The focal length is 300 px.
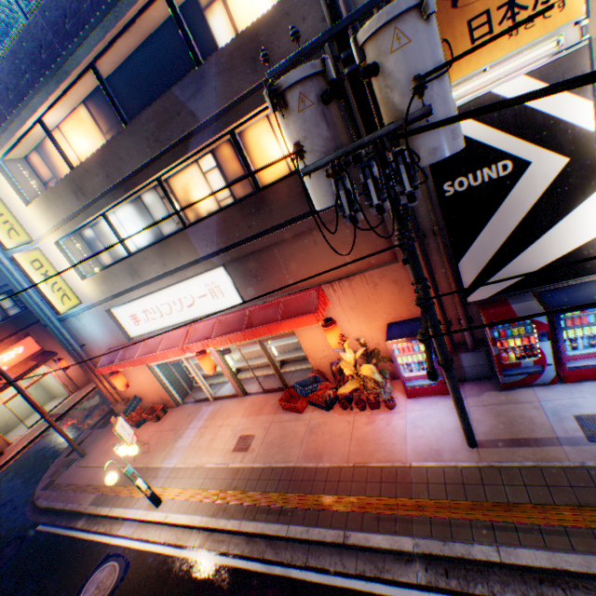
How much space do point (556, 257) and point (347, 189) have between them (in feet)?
19.7

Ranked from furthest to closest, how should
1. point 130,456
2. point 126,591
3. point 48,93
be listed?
1. point 130,456
2. point 48,93
3. point 126,591

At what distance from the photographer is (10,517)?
1223 cm

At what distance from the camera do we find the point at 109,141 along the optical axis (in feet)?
28.2

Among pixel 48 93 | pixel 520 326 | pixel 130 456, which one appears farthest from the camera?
pixel 130 456

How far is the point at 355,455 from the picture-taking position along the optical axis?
768 centimetres

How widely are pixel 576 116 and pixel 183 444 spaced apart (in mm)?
13980

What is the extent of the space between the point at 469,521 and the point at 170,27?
42.2 ft

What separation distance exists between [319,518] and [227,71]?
33.7 feet

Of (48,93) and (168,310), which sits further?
(168,310)

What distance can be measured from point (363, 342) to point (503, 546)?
4.81m

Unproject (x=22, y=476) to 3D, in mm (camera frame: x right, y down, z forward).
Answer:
(-13736, 8902, 14875)

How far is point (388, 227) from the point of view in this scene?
7309 millimetres

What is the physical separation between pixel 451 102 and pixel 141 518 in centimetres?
1224

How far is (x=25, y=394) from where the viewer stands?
40.3ft

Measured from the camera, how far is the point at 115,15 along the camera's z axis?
684cm

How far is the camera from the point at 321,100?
3570 millimetres

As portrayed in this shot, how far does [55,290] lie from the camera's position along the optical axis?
37.5 feet

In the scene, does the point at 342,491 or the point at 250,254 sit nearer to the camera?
the point at 342,491

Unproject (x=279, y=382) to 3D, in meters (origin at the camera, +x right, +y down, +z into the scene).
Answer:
(-0.73, 3.41, 12.05)

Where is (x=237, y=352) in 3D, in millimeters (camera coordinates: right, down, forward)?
(-2669, 2384, 13039)

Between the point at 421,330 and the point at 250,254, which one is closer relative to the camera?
the point at 421,330

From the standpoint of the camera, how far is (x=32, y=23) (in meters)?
7.49
